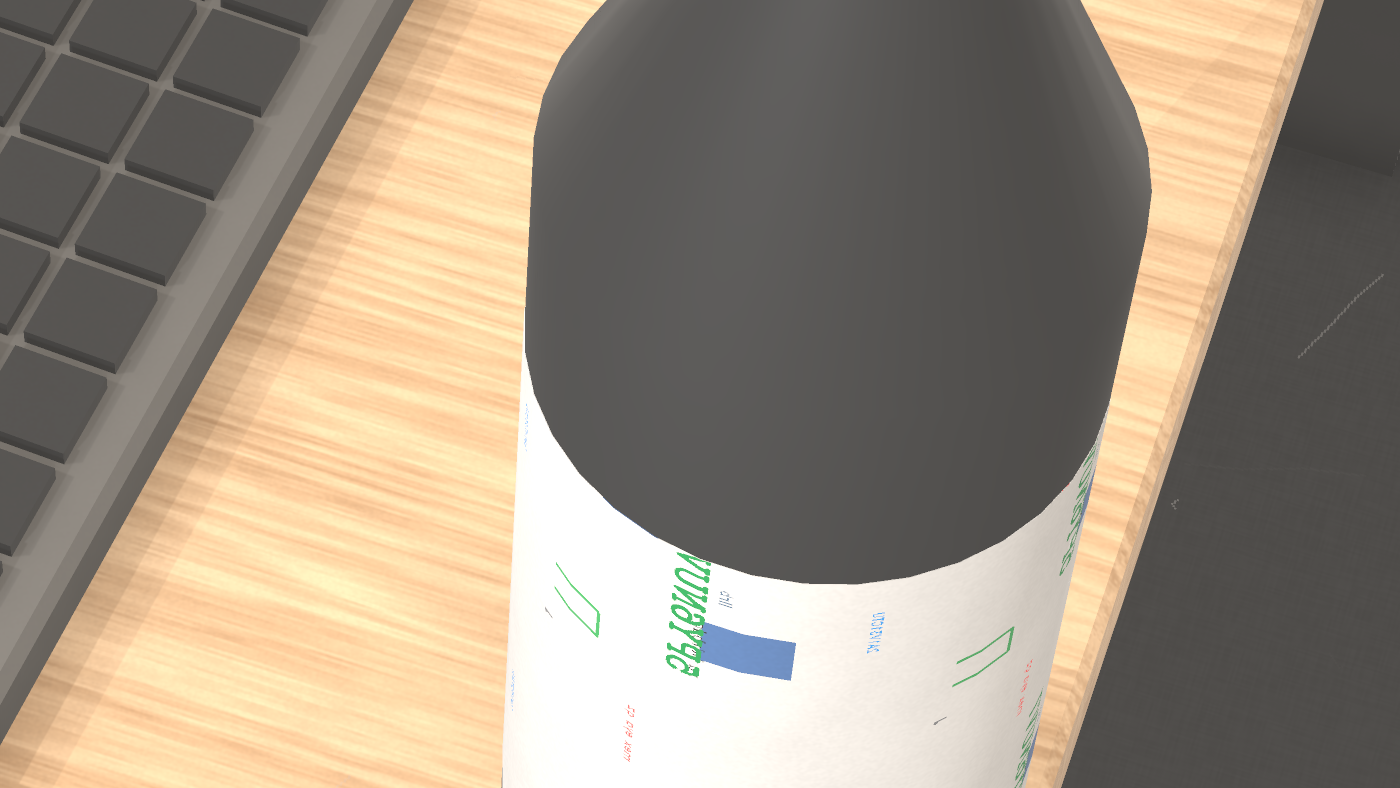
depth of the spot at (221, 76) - 820 millimeters
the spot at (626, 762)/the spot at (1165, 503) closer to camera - the spot at (626, 762)
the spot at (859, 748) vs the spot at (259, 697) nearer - the spot at (859, 748)
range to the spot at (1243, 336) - 1664 millimeters
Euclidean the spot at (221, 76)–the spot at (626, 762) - 203 millimeters
